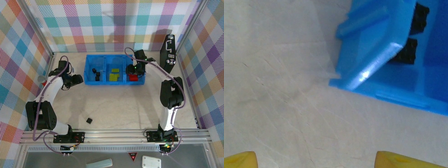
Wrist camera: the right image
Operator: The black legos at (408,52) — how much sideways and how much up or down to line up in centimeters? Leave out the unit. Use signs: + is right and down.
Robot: [+11.9, -2.1]
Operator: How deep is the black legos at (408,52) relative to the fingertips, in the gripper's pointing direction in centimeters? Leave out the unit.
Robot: 15.5
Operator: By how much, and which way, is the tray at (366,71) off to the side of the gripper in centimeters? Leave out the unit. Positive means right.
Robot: +4.0
